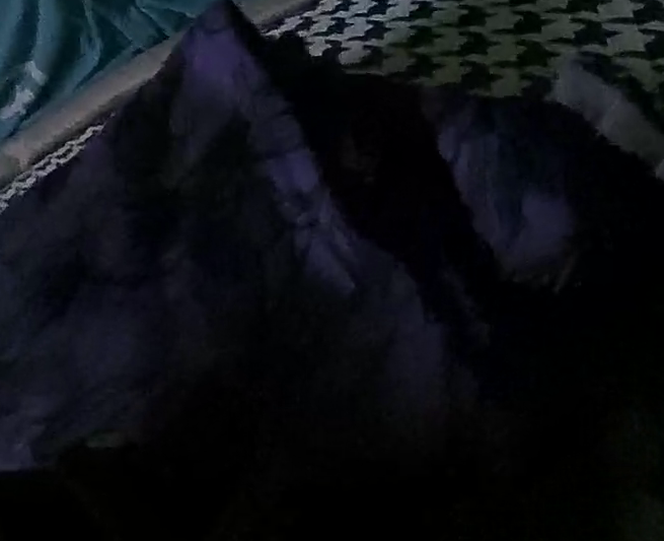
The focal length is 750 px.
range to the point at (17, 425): 256 millimeters
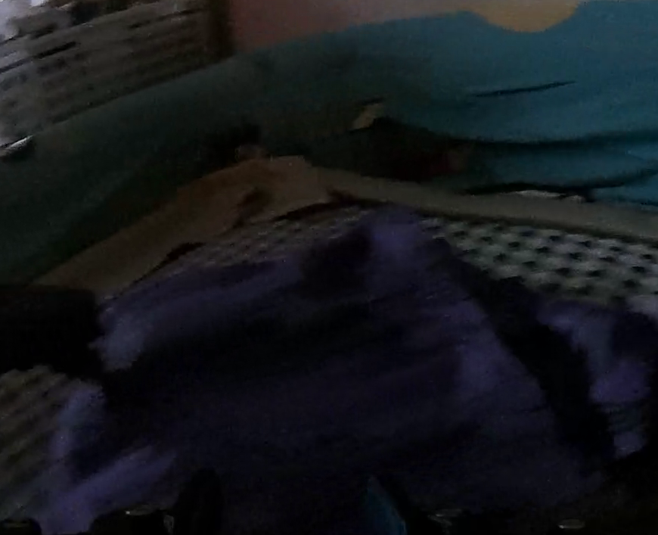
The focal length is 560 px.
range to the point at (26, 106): 550 millimeters
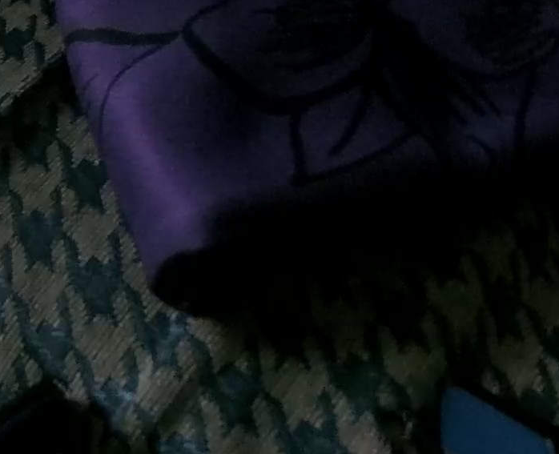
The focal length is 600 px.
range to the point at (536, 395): 145 millimeters
